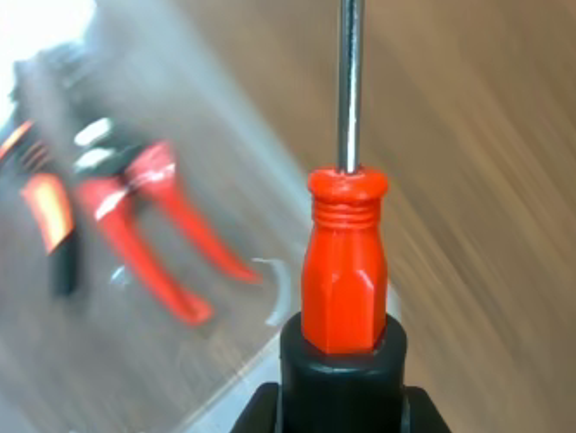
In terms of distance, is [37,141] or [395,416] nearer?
[395,416]

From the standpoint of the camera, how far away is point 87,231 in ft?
1.04

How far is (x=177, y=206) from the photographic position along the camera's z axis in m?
0.33

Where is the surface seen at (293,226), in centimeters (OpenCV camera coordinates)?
(0.4, 0.6, 33.5)

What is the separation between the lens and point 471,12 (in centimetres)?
36.6

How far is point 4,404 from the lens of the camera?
30.4 cm

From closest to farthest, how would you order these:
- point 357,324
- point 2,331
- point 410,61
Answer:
point 357,324 < point 2,331 < point 410,61

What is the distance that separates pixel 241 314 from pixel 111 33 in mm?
175

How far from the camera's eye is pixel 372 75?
0.35 metres

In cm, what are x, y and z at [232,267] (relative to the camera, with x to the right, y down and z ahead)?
(-3.1, 2.9, 32.8)

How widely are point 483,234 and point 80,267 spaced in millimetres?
243

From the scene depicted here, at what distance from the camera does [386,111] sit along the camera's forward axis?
350 millimetres

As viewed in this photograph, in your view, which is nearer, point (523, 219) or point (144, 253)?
point (144, 253)

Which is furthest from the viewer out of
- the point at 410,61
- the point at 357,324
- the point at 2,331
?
the point at 410,61

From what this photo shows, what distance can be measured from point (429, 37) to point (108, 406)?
0.962 feet

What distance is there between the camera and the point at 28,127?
314mm

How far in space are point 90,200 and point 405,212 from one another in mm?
184

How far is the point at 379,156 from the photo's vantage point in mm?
347

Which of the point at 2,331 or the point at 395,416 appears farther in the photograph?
the point at 2,331

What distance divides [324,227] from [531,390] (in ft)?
1.09

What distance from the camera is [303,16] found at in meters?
0.34

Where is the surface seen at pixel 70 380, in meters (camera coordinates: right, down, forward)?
(-0.115, 0.087, 0.310)

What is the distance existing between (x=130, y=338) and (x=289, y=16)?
0.21 metres
